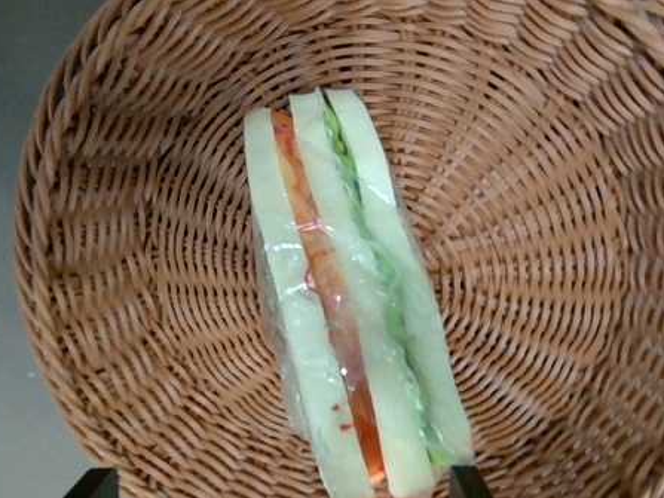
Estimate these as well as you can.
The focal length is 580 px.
Prompt: Please estimate how far pixel (5,14) lies from pixel (425,11). Measure in mm.
Response: about 188 mm

Prompt: i need the depth for the sandwich @ (351,326)
Measure in mm.
Response: about 190 mm

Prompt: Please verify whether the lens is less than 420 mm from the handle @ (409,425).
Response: handle not found

Prompt: Is pixel (88,237) or pixel (0,446) the nearer one?
Response: pixel (88,237)

Prompt: Find the basket. Give the pixel, then the depth in mm.
Response: (599,177), 233 mm

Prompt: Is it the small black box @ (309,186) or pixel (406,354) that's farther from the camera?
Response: not visible

